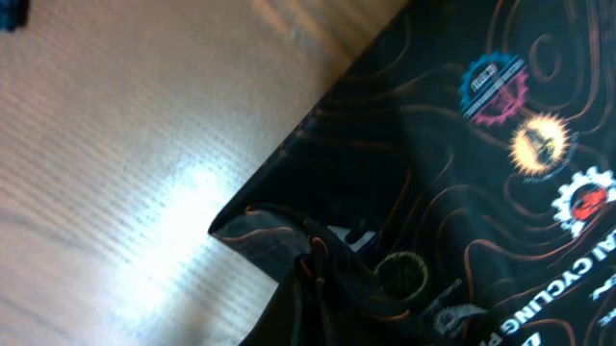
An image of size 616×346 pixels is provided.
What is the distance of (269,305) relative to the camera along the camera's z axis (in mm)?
69

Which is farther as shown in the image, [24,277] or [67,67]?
[24,277]

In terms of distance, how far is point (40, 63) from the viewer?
17.1 centimetres

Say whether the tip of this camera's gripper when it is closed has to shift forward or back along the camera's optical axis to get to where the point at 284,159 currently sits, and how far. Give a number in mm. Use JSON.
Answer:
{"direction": "forward", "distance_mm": 96}

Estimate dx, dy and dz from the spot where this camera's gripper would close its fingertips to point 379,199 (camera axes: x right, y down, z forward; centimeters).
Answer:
(4.5, -1.7, 10.4)

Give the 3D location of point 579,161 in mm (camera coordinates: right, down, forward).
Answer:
(177, -8, 204)

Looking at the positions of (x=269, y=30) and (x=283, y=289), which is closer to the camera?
(x=283, y=289)

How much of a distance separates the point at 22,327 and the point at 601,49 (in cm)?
41.3

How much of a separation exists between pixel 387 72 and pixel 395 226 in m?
0.096

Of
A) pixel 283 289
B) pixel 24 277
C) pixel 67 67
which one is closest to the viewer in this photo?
pixel 283 289

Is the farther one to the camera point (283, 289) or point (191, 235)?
point (191, 235)

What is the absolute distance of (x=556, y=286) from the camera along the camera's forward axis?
22.8 centimetres

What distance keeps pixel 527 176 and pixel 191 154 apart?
0.709ft

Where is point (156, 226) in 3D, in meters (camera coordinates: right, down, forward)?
(-0.099, 0.034, 0.199)

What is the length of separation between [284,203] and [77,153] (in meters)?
0.127

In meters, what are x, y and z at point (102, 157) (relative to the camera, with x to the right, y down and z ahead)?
(-0.125, -0.010, 0.186)

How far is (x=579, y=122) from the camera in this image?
0.197m

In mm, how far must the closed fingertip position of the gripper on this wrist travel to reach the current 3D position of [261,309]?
144

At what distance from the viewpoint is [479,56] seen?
0.596 feet

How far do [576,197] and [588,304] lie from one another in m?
0.090

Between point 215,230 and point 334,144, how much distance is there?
9.5cm

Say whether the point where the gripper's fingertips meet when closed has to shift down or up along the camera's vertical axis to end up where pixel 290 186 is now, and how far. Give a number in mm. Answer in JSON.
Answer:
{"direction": "up", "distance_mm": 25}

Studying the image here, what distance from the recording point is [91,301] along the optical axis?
210mm

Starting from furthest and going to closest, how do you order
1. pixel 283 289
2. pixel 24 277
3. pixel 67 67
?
pixel 24 277 > pixel 67 67 > pixel 283 289

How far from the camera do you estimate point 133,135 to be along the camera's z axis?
18.4 centimetres

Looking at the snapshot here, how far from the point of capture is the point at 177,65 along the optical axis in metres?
0.175

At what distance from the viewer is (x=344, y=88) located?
0.183m
